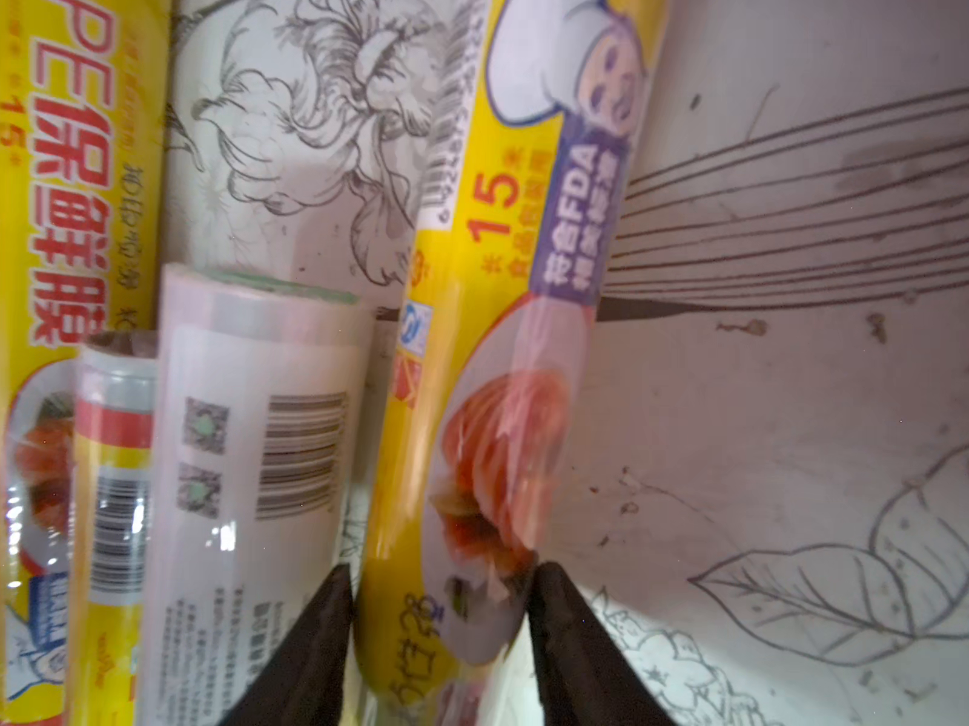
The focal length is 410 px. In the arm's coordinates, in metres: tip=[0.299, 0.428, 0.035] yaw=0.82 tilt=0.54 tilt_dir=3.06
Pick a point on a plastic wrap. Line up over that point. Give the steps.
Plastic wrap: at (550, 66)
Going straight down, the gripper lands at: (447, 589)
Gap right in the image ≈ 0.024 m
Gap up in the image ≈ 0.095 m
Image right, in the arm's axes = (cos(yaw), sin(yaw)) = (cos(0.82), sin(0.82)) = (0.682, 0.731)
Image up, in the arm's axes = (-sin(yaw), cos(yaw)) = (-0.731, 0.682)
Move = gap right × image right + gap up × image up = 0.024 × (0.682, 0.731) + 0.095 × (-0.731, 0.682) = (-0.053, 0.082) m
Target = tip + move = (0.299, 0.428) + (-0.053, 0.082) = (0.246, 0.510) m
Length of the move = √((-0.053)² + 0.082²) = 0.098 m
Lined up to begin with (within 0.02 m)? 0.098 ≥ 0.02, so no
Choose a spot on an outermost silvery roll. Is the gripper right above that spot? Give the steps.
Outermost silvery roll: at (263, 343)
Going straight down, the gripper lands at: (447, 589)
Gap right in the image ≈ -0.032 m
Gap up in the image ≈ 0.053 m
Image right, in the arm's axes = (cos(yaw), sin(yaw)) = (cos(0.82), sin(0.82)) = (0.682, 0.731)
Image up, in the arm's axes = (-sin(yaw), cos(yaw)) = (-0.731, 0.682)
Move = gap right × image right + gap up × image up = -0.032 × (0.682, 0.731) + 0.053 × (-0.731, 0.682) = (-0.061, 0.013) m
Target = tip + move = (0.299, 0.428) + (-0.061, 0.013) = (0.238, 0.441) m
Length of the move = √((-0.061)² + 0.013²) = 0.062 m
Lined up (within 0.02 m)? 0.062 ≥ 0.02, so no
